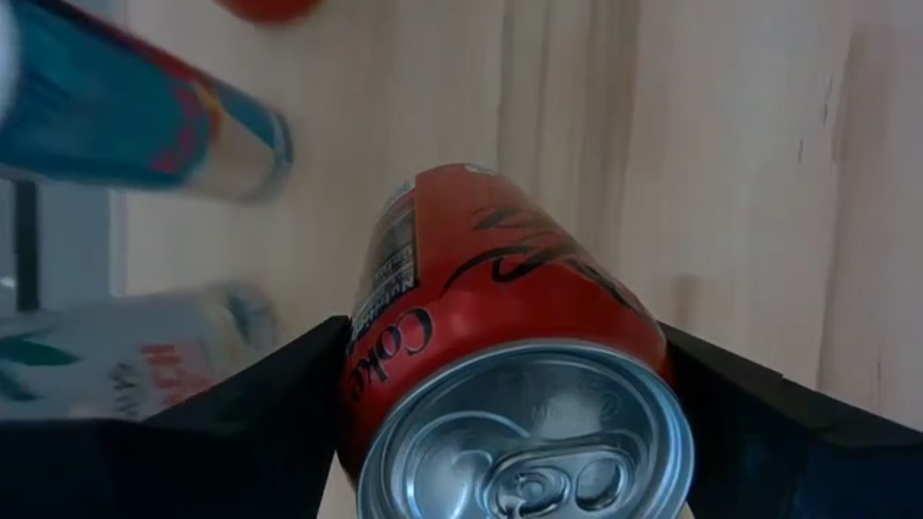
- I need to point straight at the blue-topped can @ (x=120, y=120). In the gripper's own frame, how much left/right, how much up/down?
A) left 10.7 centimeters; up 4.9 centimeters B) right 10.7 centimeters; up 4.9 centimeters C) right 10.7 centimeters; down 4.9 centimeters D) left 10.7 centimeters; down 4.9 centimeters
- A) left 10.7 centimeters; up 4.9 centimeters
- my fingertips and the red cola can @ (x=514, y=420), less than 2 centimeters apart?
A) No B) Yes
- A) No
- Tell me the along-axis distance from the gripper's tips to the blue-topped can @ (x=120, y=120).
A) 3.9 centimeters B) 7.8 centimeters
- A) 3.9 centimeters
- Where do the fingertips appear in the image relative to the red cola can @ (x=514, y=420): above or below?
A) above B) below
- A) above
